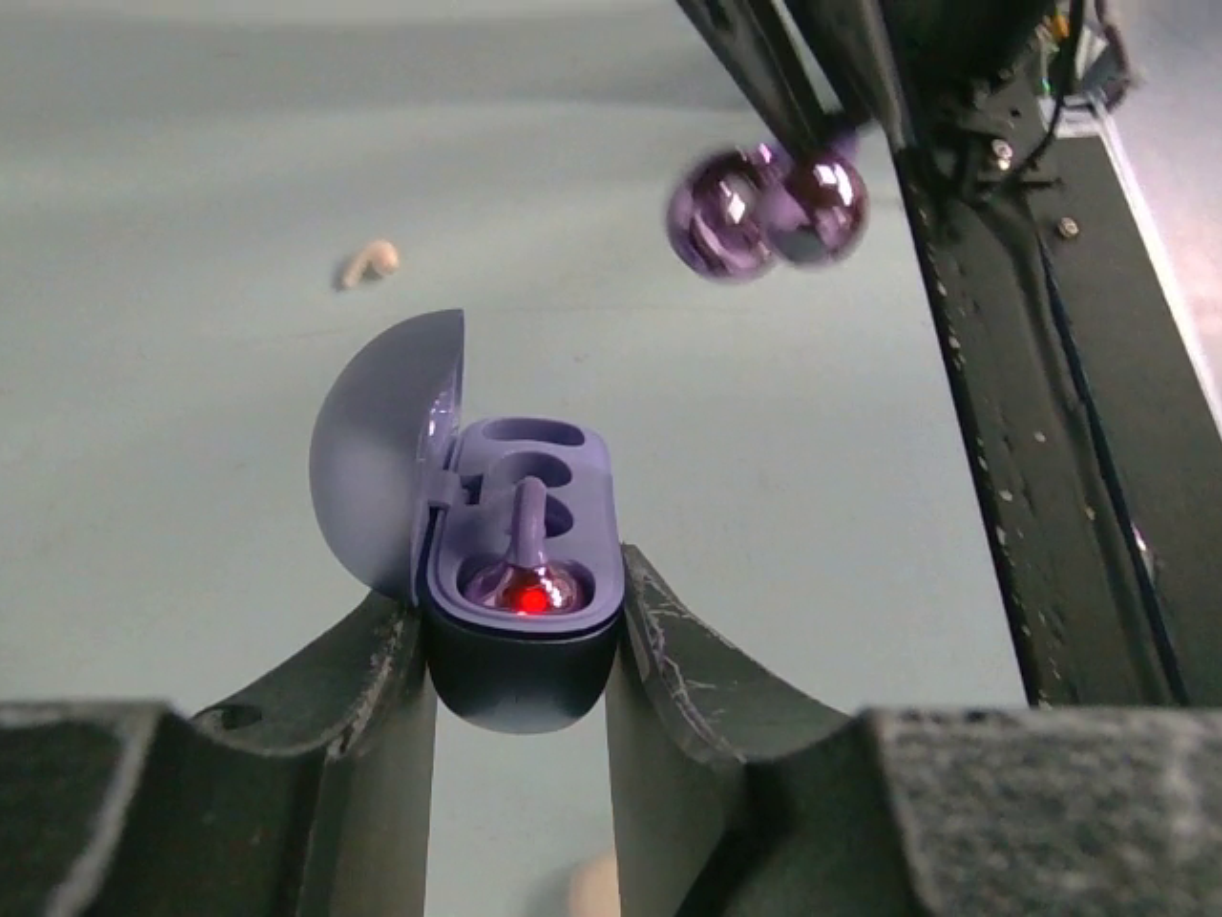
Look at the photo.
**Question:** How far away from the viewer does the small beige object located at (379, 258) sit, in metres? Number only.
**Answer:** 0.425

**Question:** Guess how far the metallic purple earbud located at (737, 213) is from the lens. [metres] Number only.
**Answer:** 0.108

